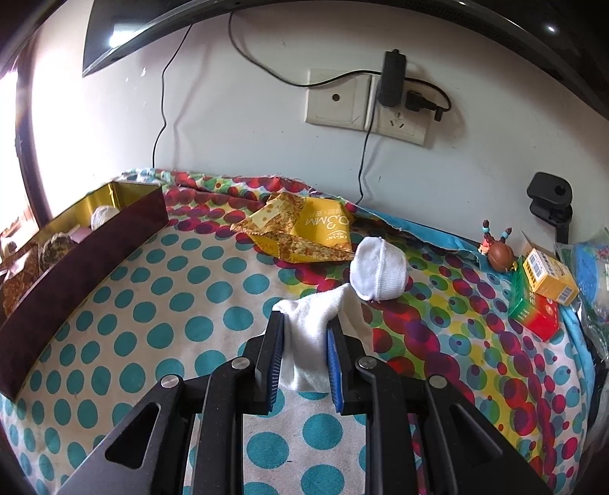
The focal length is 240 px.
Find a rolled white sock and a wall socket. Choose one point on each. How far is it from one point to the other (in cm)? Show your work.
Rolled white sock: pixel (378, 269), depth ≈ 17.7 cm
Wall socket: pixel (365, 103), depth ≈ 24.9 cm
Offset across the image ≈ 21.1 cm
Depth offset = 24.9 - 17.7 = 7.2 cm
Total distance = √(offset across the image² + depth offset²) = √(21.1² + 7.2²) = 22.3 cm
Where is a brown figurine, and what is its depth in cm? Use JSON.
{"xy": [498, 255], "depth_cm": 23.0}
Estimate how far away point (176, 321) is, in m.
0.165
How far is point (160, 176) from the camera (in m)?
0.360
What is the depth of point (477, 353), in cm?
15.1
